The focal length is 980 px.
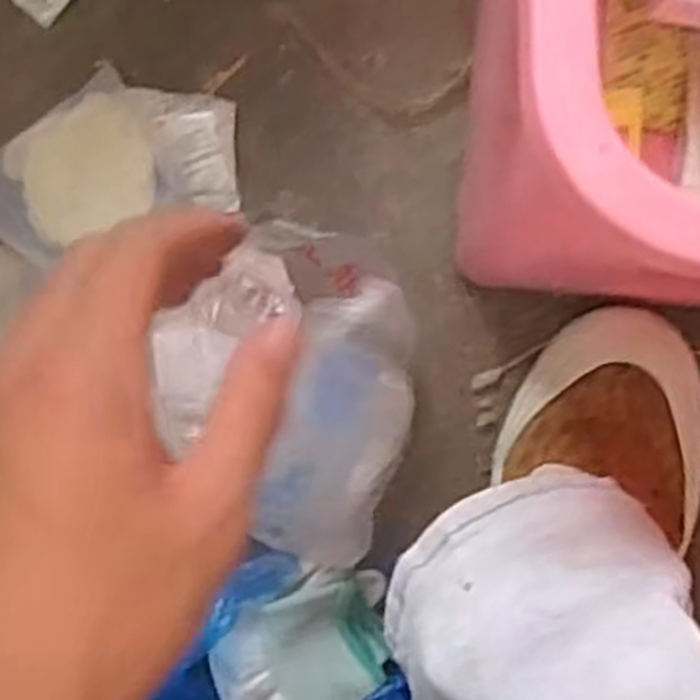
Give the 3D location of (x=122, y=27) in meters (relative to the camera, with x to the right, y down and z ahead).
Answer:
(-0.129, -0.182, 0.547)

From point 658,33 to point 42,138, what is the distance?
1.091 ft

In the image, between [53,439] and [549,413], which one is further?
[549,413]

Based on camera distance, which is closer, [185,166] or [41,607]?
[41,607]

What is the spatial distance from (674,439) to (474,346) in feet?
0.369

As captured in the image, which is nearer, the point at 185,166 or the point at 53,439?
the point at 53,439

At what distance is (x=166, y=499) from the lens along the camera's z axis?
0.768 ft

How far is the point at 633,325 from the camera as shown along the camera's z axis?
547 millimetres

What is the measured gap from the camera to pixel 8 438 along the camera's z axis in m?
0.236

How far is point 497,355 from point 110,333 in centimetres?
34.9

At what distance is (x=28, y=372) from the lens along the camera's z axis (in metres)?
0.246

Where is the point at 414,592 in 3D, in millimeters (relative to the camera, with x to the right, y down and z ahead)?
(26, 104, 425)

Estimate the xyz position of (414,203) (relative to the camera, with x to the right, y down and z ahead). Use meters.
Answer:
(0.034, -0.081, 0.563)

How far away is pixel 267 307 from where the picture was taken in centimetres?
52.2

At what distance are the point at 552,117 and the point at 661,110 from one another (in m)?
0.276

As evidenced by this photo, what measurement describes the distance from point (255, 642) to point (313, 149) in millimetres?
273

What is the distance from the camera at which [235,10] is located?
22.02 inches

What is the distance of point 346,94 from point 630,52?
14.8cm

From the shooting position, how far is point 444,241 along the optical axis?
0.562 metres

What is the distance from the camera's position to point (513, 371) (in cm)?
56.1

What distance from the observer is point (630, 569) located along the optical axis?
38.0 centimetres
